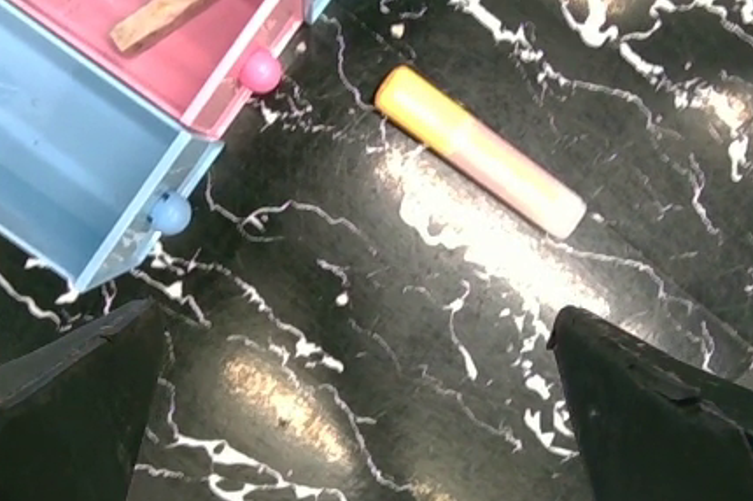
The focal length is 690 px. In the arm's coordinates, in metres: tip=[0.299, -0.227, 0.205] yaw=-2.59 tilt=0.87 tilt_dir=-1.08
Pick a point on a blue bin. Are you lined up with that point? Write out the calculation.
Blue bin: pixel (48, 149)
Spot straight below the gripper: (334, 268)
Error right in the image ≈ -0.138 m
Error up in the image ≈ 0.056 m
Image right, in the arm's axes = (cos(yaw), sin(yaw)) = (cos(-2.59), sin(-2.59)) = (-0.852, -0.524)
Image up, in the arm's axes = (-sin(yaw), cos(yaw)) = (0.524, -0.852)
Move = error right * image right + error up * image up = -0.138 * (-0.852, -0.524) + 0.056 * (0.524, -0.852) = (0.147, 0.025) m
Target = tip + move = (0.299, -0.227) + (0.147, 0.025) = (0.446, -0.202) m
Length of the move = sqrt(0.147^2 + 0.025^2) = 0.149 m
Lined up (within 0.02 m)? 0.149 >= 0.02, so no
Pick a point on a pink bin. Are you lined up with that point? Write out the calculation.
Pink bin: pixel (204, 97)
Spot straight below the gripper: (334, 268)
Error right in the image ≈ -0.052 m
Error up in the image ≈ 0.070 m
Image right, in the arm's axes = (cos(yaw), sin(yaw)) = (cos(-2.59), sin(-2.59)) = (-0.852, -0.524)
Image up, in the arm's axes = (-sin(yaw), cos(yaw)) = (0.524, -0.852)
Move = error right * image right + error up * image up = -0.052 * (-0.852, -0.524) + 0.070 * (0.524, -0.852) = (0.081, -0.032) m
Target = tip + move = (0.299, -0.227) + (0.081, -0.032) = (0.380, -0.259) m
Length of the move = sqrt(0.081^2 + (-0.032)^2) = 0.087 m
Lined up (within 0.02 m)? 0.087 >= 0.02, so no
